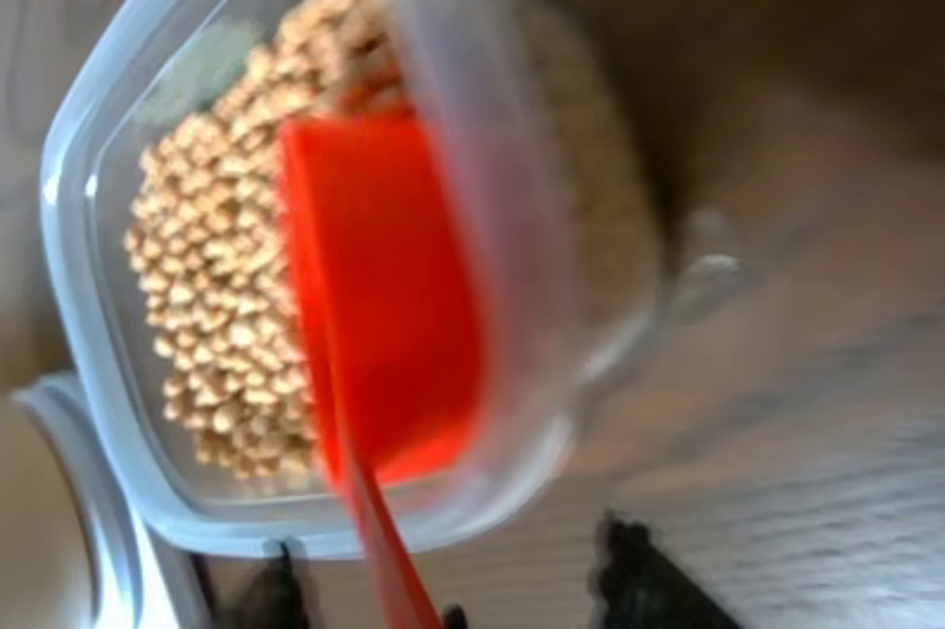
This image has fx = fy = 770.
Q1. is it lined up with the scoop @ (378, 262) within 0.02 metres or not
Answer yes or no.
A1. no

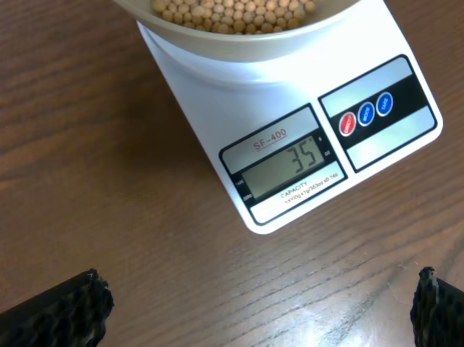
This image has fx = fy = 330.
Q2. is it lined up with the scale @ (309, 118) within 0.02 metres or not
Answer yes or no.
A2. no

